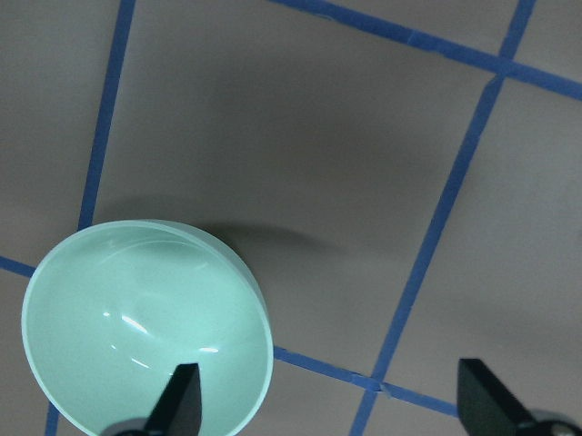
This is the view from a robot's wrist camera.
depth of pixel x=45, y=421: 35.9 cm
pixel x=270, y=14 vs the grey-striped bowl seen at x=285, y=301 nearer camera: not visible
green bowl in view: yes
pixel x=539, y=26 depth: 24.2 cm
